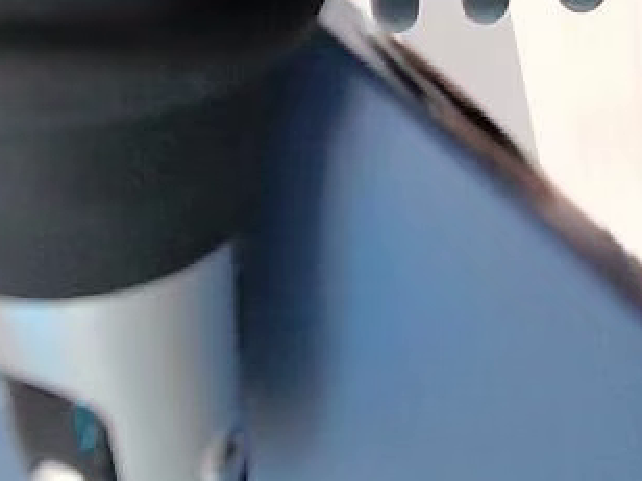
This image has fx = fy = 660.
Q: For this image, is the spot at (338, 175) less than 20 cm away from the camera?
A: yes
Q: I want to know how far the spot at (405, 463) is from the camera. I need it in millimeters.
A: about 97 mm
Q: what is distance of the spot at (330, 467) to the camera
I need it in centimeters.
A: about 10.1 cm
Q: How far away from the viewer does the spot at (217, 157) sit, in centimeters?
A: about 6.3 cm
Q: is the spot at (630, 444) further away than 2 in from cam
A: yes
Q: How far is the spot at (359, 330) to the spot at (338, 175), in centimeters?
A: about 2.2 cm
